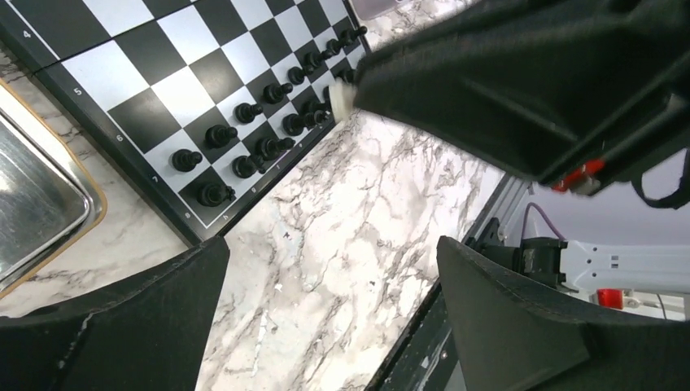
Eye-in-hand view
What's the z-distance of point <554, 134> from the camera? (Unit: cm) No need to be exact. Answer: 12
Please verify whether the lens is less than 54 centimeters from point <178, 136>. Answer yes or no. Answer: Yes.
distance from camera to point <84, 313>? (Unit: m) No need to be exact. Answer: 0.07
